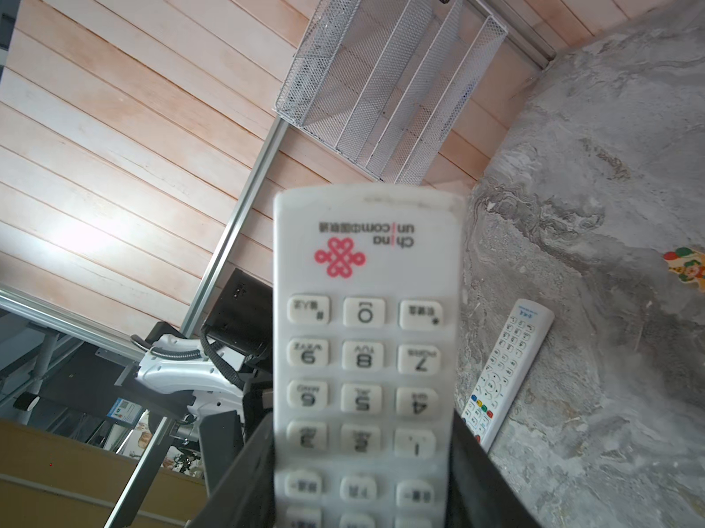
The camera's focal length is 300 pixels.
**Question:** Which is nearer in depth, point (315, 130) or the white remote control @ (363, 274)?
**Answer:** I'd say the white remote control @ (363, 274).

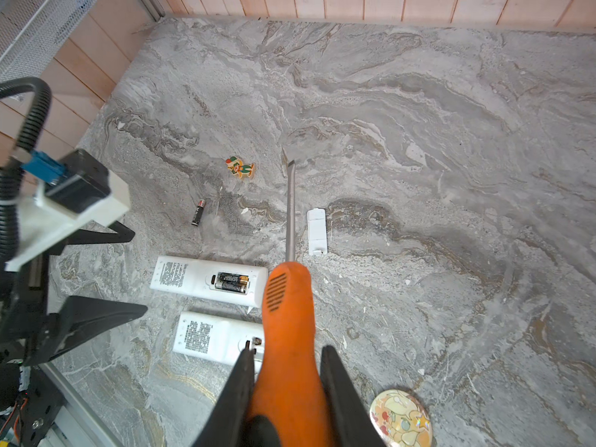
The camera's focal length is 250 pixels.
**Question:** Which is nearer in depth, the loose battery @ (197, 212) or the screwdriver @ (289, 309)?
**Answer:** I'd say the screwdriver.

